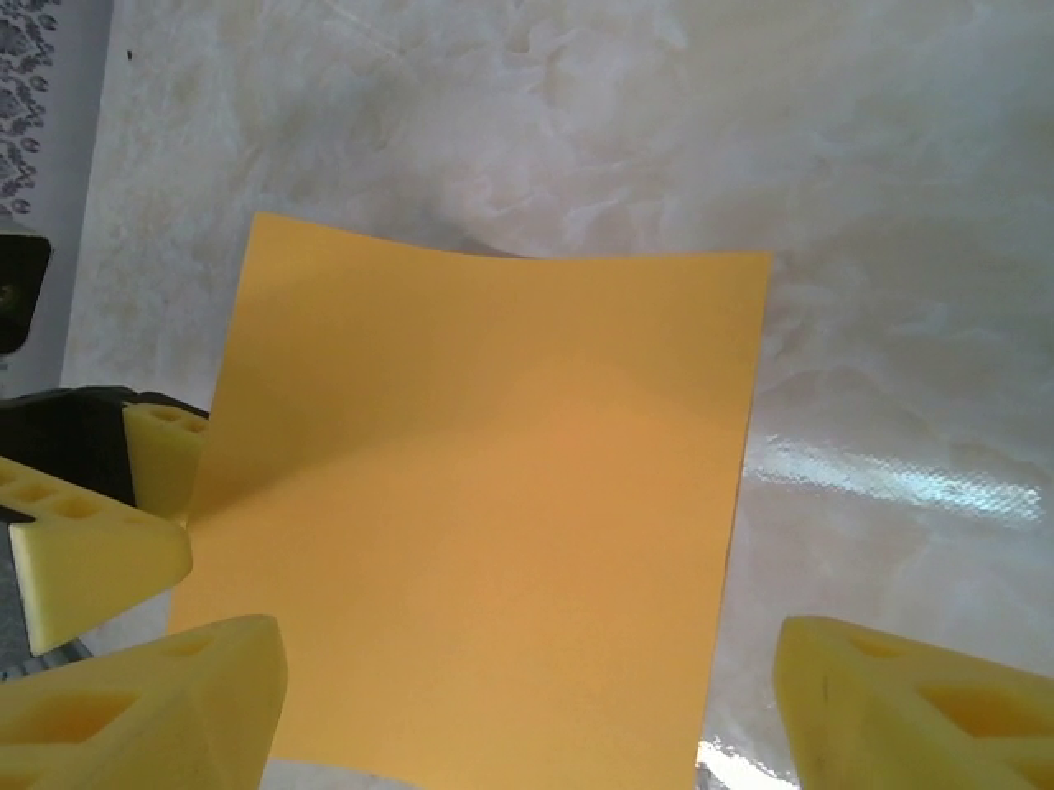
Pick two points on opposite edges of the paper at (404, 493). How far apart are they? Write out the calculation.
Actual span ≈ 16.3 cm
Opposite edges: (201, 463), (728, 541)
Span in pixels = √((728 - 201)² + (541 - 463)²) = 533 px
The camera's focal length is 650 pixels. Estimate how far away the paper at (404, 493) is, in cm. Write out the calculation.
Depth = focal length · actual span / span in pixels = 650 · 16.3 / 533 = 19.9 cm
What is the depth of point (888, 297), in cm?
15.5
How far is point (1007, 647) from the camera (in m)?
0.13
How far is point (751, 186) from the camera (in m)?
0.18
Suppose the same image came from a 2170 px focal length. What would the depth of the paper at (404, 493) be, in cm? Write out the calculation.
Depth = focal length · actual span / span in pixels = 2170 · 16.3 / 533 = 66.4 cm
